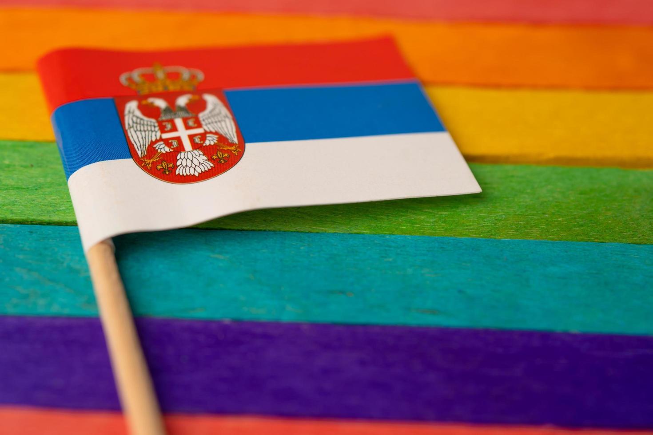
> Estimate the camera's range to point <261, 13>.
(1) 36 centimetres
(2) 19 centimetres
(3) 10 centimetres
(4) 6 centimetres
3
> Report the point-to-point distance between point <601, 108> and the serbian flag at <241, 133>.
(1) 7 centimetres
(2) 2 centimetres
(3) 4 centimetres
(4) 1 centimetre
3
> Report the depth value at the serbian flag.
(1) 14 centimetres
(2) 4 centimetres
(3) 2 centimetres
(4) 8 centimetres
4
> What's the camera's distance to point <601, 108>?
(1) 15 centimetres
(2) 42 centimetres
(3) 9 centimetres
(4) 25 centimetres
3
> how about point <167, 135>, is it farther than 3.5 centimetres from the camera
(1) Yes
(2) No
1
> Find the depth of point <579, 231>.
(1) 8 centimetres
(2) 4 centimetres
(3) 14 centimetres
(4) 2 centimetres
1
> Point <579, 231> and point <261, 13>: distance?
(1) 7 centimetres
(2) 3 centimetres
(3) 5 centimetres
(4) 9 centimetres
3
